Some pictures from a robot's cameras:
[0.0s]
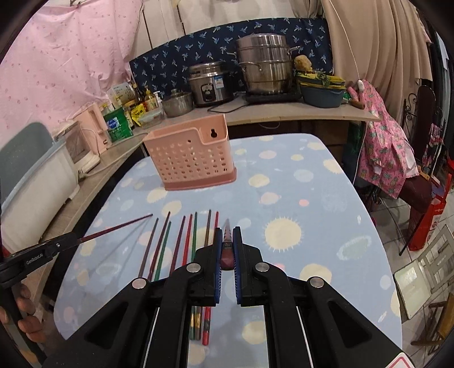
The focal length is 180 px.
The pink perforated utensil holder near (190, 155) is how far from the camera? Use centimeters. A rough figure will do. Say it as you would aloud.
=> thirty-six centimetres
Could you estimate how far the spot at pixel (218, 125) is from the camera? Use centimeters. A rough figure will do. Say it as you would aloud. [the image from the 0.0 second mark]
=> thirty-seven centimetres
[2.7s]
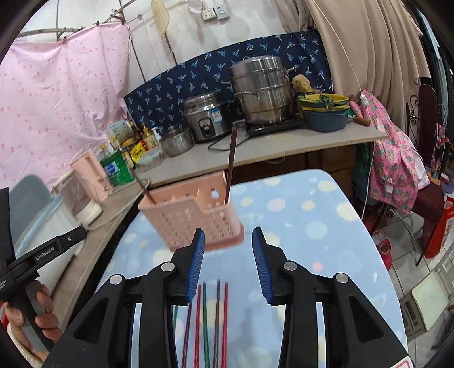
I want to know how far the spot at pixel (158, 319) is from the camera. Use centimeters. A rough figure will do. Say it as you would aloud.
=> five centimetres
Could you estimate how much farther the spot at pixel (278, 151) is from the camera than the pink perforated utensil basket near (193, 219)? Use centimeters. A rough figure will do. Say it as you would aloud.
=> twenty-eight centimetres
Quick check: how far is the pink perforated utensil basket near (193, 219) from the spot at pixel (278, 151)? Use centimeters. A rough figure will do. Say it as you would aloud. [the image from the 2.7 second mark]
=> forty-three centimetres
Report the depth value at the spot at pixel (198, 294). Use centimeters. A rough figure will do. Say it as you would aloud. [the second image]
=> twenty-eight centimetres
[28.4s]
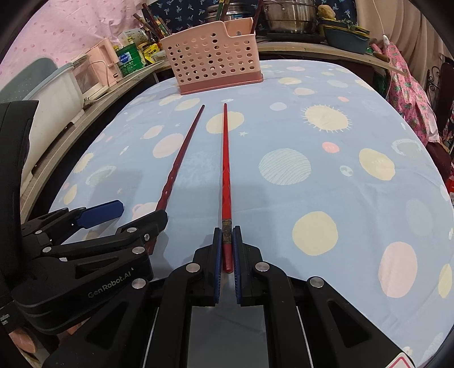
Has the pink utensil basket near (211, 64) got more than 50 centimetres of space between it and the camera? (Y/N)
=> N
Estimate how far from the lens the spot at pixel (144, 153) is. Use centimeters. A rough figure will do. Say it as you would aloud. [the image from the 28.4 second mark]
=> twenty-three centimetres
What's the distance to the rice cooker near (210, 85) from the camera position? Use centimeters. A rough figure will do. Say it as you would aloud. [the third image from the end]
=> eighty-one centimetres
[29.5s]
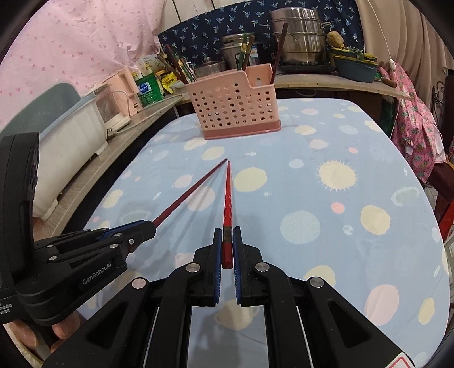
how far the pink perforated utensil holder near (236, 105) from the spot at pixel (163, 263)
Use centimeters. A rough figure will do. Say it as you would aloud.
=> thirty-two centimetres
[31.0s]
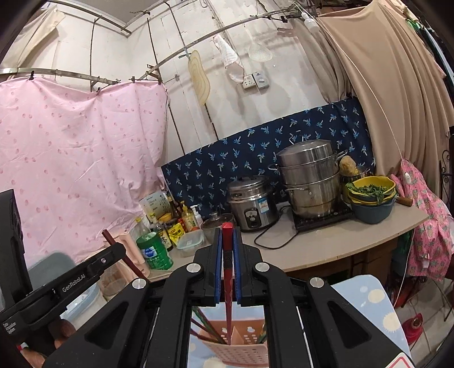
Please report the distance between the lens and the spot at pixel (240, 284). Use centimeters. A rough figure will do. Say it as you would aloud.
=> seven centimetres
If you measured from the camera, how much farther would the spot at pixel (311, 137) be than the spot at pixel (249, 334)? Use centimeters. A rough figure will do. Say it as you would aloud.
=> sixty-five centimetres
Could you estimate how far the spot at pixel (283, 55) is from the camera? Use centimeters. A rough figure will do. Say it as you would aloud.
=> ninety-two centimetres
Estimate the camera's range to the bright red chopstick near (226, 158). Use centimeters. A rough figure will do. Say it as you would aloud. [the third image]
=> eighteen centimetres
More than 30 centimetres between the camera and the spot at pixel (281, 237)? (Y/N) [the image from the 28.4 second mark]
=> N
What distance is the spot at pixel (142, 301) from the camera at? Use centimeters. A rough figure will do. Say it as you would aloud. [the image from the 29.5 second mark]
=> five centimetres
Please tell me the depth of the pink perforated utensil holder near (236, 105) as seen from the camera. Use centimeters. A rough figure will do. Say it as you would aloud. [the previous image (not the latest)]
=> thirty-three centimetres
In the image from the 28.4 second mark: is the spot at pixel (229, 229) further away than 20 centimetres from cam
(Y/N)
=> N
